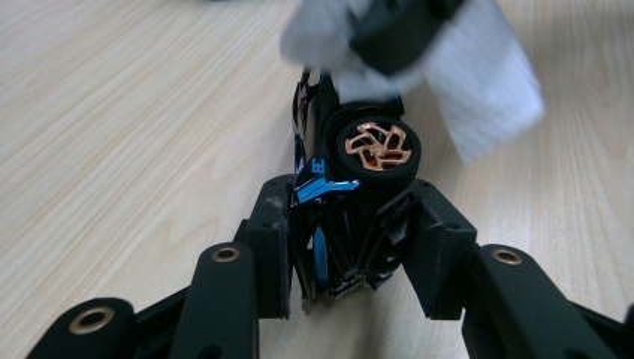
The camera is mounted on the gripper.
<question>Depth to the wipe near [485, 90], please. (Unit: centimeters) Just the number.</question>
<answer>9.7</answer>
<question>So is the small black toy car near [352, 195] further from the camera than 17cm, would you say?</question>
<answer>no</answer>
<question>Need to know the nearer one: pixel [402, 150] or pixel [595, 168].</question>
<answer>pixel [402, 150]</answer>
